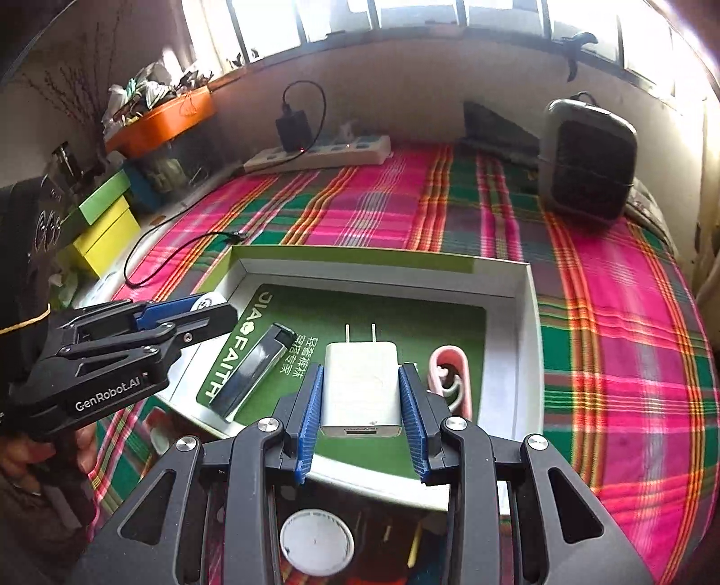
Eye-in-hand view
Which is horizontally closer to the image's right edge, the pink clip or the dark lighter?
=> the pink clip
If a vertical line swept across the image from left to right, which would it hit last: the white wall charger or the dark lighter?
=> the white wall charger
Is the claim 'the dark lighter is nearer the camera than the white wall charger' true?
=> no
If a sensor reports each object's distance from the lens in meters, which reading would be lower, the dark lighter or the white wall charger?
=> the white wall charger
